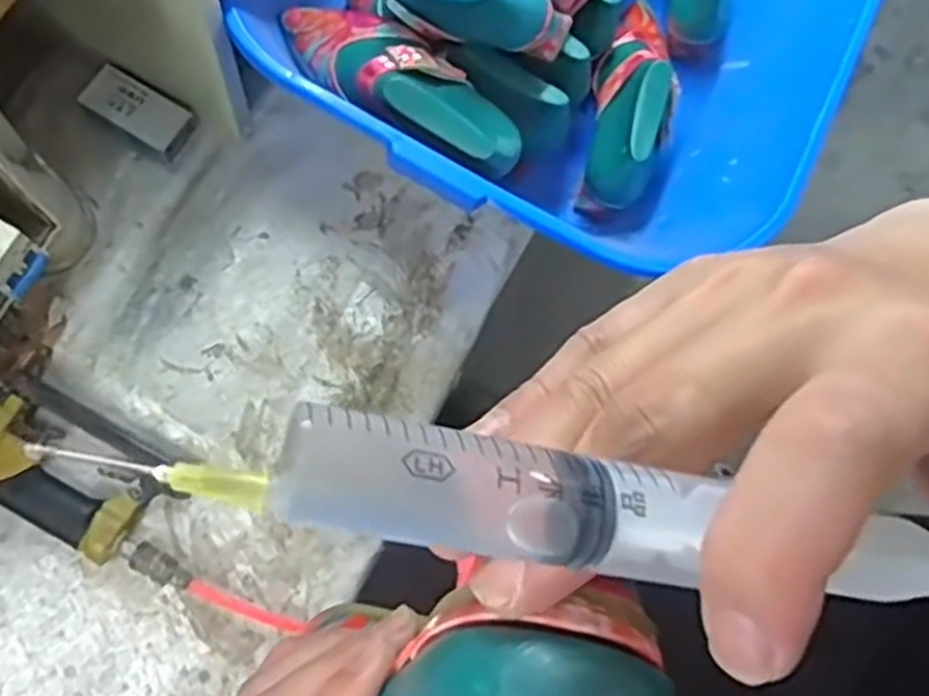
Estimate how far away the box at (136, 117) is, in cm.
81.6
